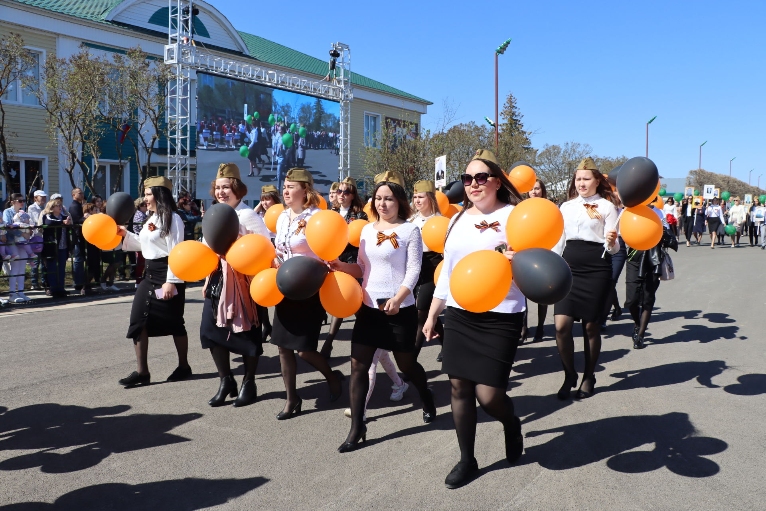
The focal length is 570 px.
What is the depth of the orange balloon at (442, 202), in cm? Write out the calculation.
Opposite edges: (437, 190), (444, 215)
Physical size ≈ 33.5 cm
Apparent size = √((444 − 437)² + (215 − 190)²) = 26 px
Depth = focal length × physical size ÷ apparent size = 570 × 33.5 ÷ 26 = 734.4 cm
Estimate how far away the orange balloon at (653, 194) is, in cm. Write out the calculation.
Opposite edges: (659, 178), (640, 204)
Physical size ≈ 27.0 cm
Apparent size = √((659 − 640)² + (204 − 178)²) = 32 px
Depth = focal length × physical size ÷ apparent size = 570 × 27.0 ÷ 32 = 480.9 cm
